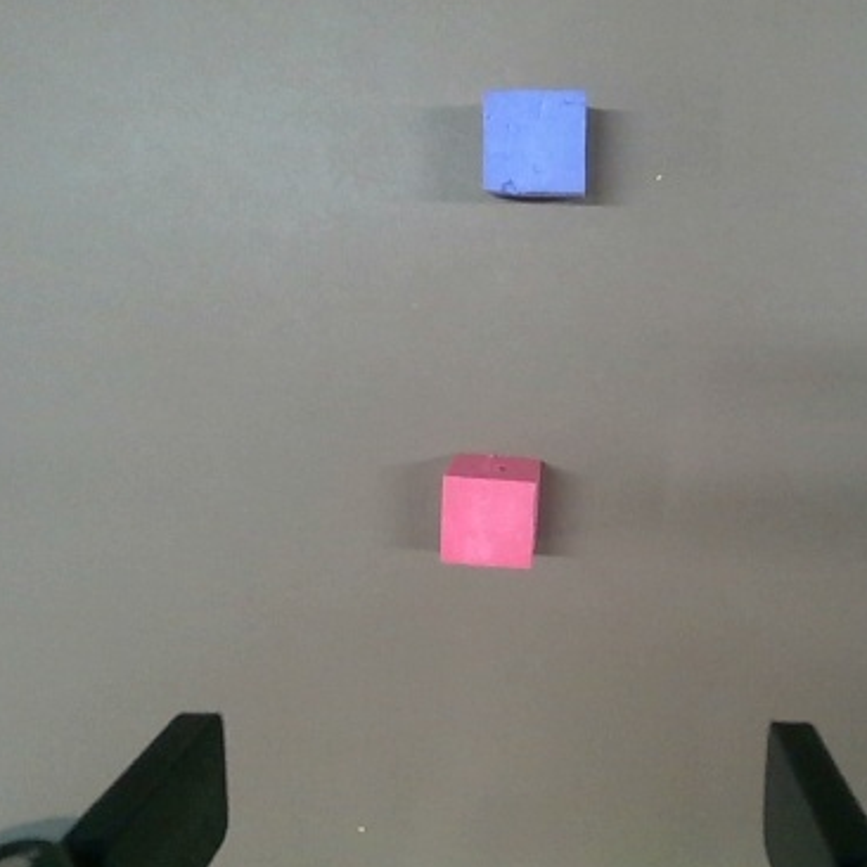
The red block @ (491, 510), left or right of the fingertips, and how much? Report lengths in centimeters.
left by 3.1
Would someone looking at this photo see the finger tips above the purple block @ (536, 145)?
no
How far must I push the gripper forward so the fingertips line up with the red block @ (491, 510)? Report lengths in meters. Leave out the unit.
0.424
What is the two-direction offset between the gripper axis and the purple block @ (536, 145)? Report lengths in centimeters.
left by 0.1, then up by 19.5
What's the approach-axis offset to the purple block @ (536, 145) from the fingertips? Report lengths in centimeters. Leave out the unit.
40.0
